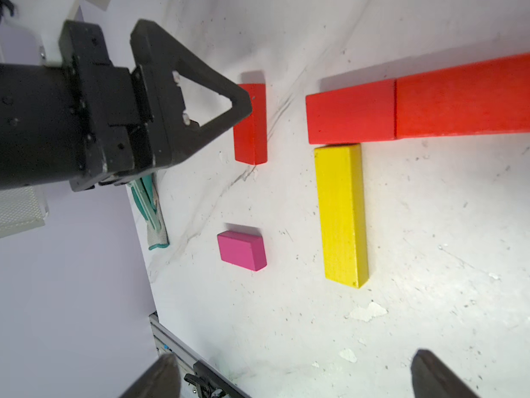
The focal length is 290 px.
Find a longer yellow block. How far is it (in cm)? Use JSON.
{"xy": [339, 174], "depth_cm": 18.4}
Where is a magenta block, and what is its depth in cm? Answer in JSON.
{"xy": [242, 247], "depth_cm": 28.1}
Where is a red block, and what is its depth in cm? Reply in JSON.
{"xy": [350, 115], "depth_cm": 16.9}
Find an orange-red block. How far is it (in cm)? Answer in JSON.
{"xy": [251, 131], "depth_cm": 23.5}
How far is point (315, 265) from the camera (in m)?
0.24
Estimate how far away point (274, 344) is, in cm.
30.8
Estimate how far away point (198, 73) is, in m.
0.17
